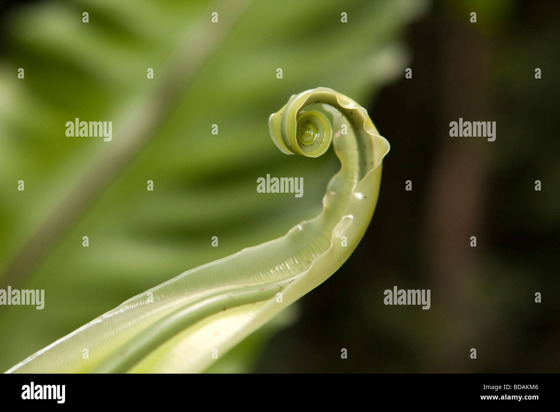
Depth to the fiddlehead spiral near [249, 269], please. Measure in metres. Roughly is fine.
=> 0.23 m
